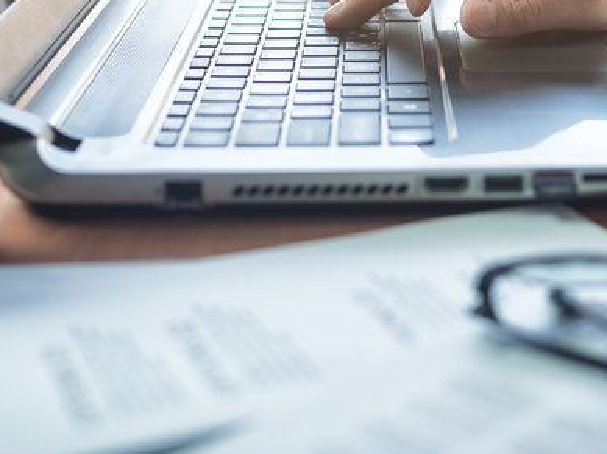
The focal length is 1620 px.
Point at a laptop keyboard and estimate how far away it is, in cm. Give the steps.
Pixel: (298, 75)
Endpoints: (186, 72), (423, 75)
Span in pixels = √((423 - 186)² + (75 - 72)²) = 237 px
Physical span ≈ 9.3 cm
Depth = focal length · physical span / span in pixels = 1620 · 9.3 / 237 = 63.6 cm
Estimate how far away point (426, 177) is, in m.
0.532
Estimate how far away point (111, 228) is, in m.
0.533
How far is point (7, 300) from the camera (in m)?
0.486
